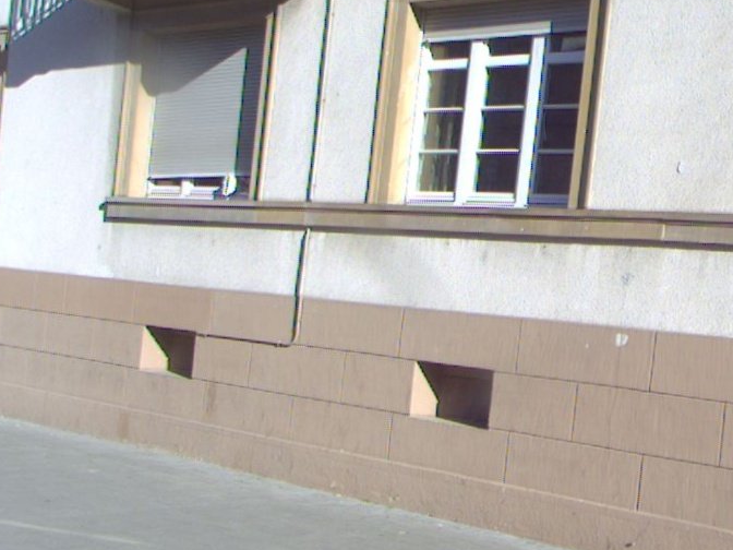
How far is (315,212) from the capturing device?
32.0 ft

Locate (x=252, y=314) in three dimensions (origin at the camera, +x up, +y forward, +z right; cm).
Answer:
(-36, 1026, -97)

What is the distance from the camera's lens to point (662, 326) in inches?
284

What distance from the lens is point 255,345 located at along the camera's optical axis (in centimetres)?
1019

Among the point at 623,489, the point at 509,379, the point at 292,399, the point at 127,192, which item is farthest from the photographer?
the point at 127,192

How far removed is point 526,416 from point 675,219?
1.83 meters

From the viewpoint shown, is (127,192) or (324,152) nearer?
(324,152)

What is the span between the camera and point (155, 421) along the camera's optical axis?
36.4 feet

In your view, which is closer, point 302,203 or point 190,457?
point 302,203

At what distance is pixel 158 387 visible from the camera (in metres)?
11.1

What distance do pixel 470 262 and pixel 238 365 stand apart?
2.79 m

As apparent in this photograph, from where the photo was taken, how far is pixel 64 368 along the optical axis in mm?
12296

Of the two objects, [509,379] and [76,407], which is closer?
[509,379]

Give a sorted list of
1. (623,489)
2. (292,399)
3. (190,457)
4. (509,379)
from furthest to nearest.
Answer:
(190,457) → (292,399) → (509,379) → (623,489)

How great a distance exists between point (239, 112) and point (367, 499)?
400 centimetres

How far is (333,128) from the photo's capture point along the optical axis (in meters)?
9.84

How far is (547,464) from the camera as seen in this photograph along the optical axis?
25.4ft

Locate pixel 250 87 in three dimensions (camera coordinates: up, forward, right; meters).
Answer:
(1.67, 10.99, -1.02)

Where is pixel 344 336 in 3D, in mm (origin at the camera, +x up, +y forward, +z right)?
(-502, 9428, -167)

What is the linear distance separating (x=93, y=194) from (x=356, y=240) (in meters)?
3.90

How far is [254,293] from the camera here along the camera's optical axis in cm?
1034

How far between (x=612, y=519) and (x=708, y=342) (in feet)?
4.56

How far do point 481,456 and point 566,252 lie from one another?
164 centimetres
